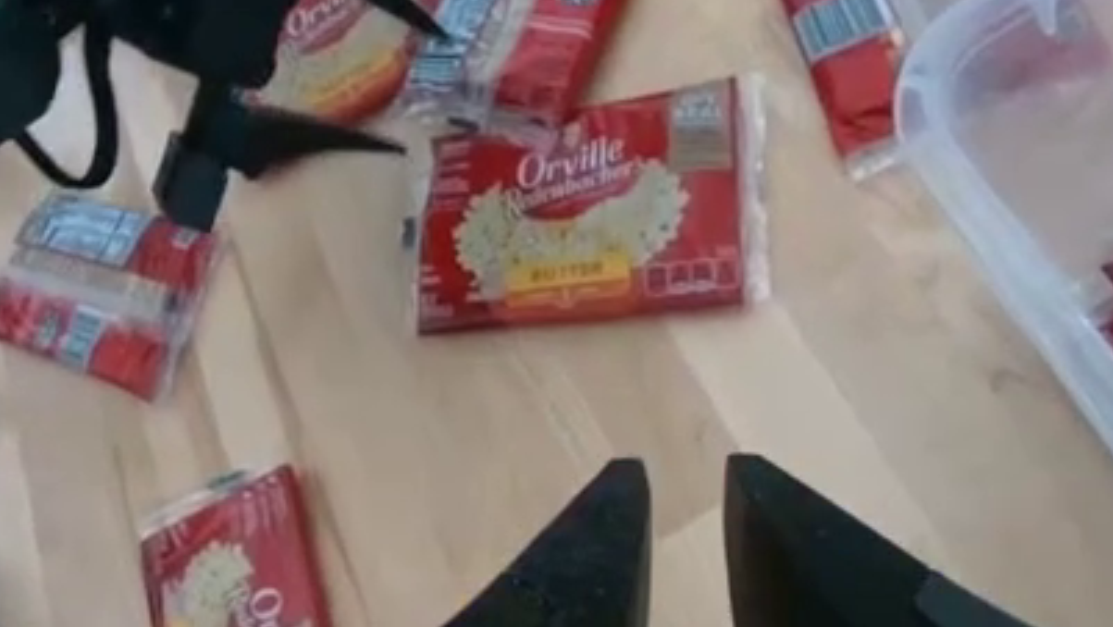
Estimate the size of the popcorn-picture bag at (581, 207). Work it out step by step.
Actual size ~ 16.7 cm
Opposite edges: (420, 226), (759, 188)
Apparent size = sqrt((759 - 420)**2 + (226 - 188)**2) = 341 px
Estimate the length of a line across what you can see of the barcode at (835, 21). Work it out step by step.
Actual size ~ 3.9 cm
Opposite edges: (797, 37), (885, 3)
Apparent size = sqrt((885 - 797)**2 + (37 - 3)**2) = 94 px
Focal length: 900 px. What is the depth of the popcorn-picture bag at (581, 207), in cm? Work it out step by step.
Distance from the camera = focal length * actual size / apparent size = 900 * 16.7 / 341 = 44.1 cm
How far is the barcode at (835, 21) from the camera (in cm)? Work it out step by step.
Distance from the camera = focal length * actual size / apparent size = 900 * 3.9 / 94 = 37.3 cm
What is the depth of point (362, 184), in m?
0.49
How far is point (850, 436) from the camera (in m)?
0.35
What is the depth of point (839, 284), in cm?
36.7
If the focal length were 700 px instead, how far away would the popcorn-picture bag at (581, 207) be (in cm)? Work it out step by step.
Distance from the camera = focal length * actual size / apparent size = 700 * 16.7 / 341 = 34.3 cm
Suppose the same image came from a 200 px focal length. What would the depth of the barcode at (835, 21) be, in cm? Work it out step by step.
Distance from the camera = focal length * actual size / apparent size = 200 * 3.9 / 94 = 8.3 cm
